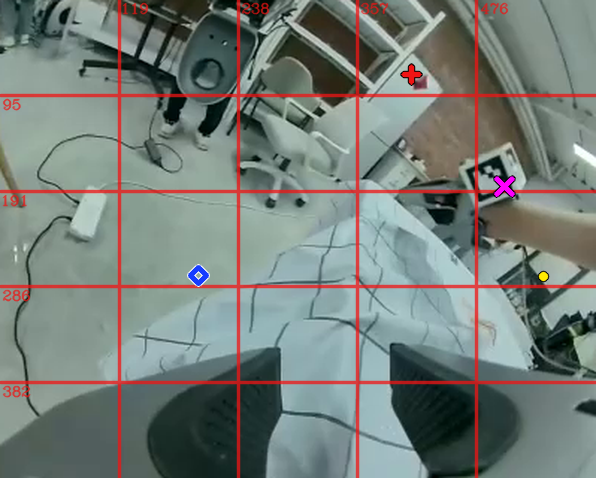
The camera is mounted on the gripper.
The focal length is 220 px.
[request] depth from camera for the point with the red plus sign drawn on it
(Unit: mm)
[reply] 1634
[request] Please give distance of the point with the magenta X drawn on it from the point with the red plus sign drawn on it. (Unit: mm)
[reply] 2172
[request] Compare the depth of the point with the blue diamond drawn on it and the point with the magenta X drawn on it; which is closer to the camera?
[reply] point with the magenta X drawn on it
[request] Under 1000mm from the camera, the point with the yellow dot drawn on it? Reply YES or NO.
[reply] NO.
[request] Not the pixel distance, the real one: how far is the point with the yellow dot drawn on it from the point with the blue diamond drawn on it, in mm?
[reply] 4987
